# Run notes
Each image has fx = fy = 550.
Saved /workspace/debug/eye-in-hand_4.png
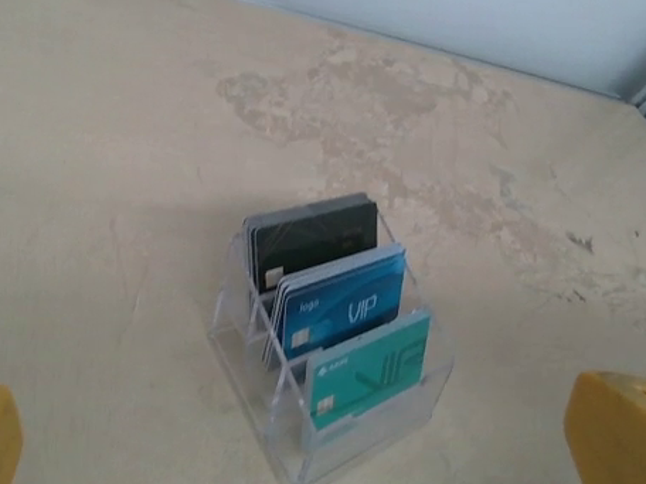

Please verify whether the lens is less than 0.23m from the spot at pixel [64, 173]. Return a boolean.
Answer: False
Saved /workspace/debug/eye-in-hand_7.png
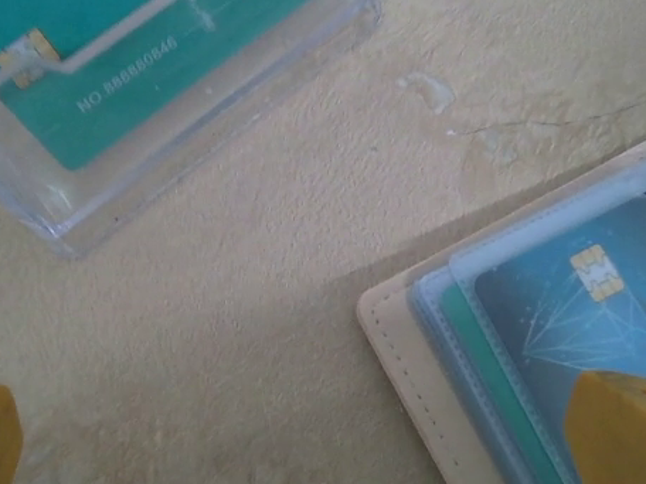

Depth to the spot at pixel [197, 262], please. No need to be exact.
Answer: 0.13m.
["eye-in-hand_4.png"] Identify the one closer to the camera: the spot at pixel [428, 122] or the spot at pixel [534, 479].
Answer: The spot at pixel [534, 479].
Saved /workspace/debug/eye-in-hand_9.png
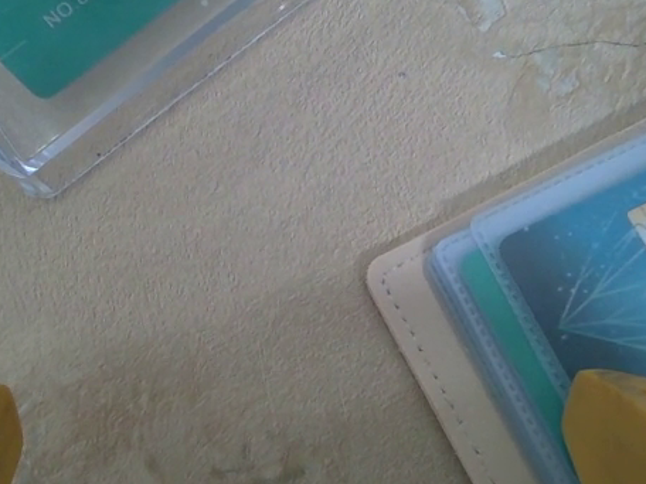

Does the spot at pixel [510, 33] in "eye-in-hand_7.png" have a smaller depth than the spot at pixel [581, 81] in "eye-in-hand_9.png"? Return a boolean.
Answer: False
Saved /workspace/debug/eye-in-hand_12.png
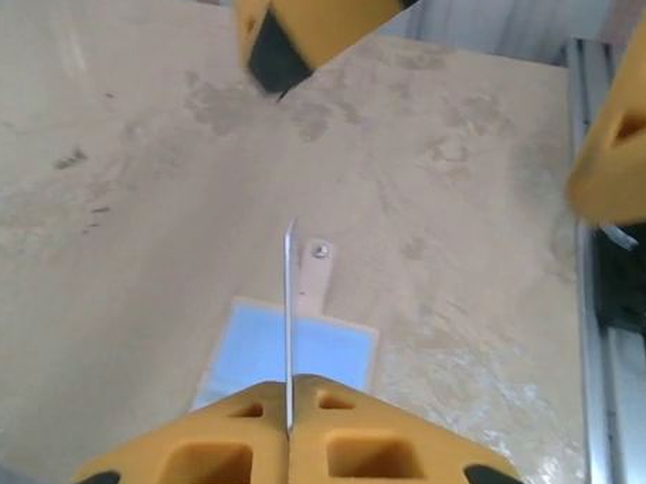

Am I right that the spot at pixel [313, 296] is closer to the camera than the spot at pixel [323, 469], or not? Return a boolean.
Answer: False
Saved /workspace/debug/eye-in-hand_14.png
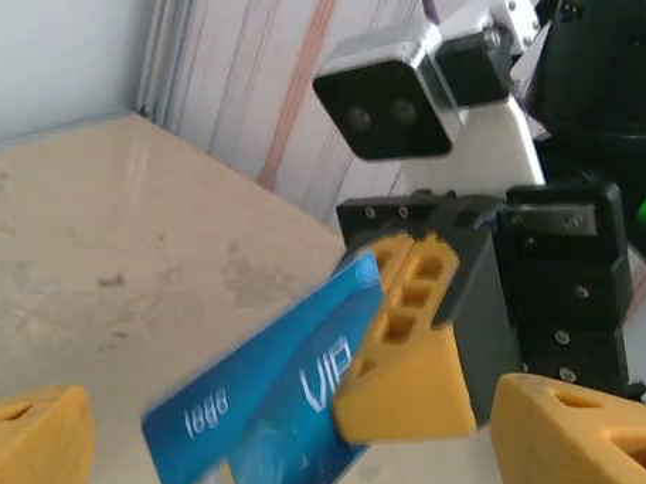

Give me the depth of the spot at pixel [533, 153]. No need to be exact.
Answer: 0.20m.
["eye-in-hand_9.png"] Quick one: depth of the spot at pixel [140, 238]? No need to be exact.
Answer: 0.11m.
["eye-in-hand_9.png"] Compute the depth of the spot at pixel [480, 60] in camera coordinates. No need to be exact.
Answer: 0.12m.
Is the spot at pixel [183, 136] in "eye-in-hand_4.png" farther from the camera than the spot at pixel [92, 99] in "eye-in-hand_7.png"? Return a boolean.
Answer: True
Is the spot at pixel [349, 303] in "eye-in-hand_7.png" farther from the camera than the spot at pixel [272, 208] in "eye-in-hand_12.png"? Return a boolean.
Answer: False
